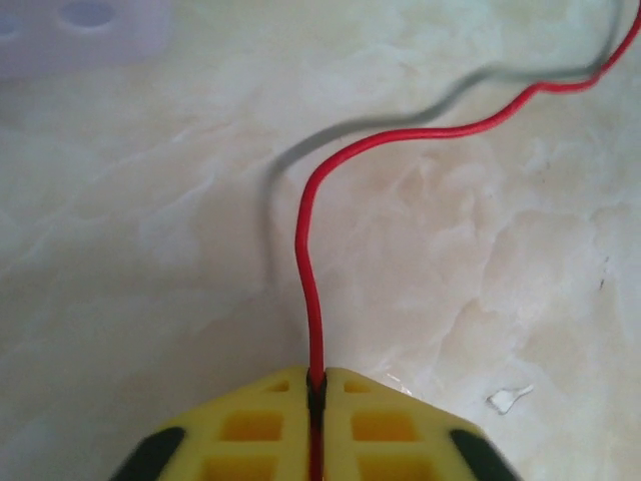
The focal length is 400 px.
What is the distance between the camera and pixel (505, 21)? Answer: The depth is 12.2 centimeters.
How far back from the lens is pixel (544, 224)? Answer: About 12.1 centimeters from the camera.
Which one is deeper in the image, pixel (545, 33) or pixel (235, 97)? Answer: It's pixel (545, 33).
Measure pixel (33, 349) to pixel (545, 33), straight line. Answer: It's about 16.7 centimeters.
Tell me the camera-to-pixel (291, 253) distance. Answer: That's 9.8 centimeters.
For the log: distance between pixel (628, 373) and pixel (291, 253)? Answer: That's roughly 11.9 centimeters.
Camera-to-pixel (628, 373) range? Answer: Estimated at 12.7 centimeters.
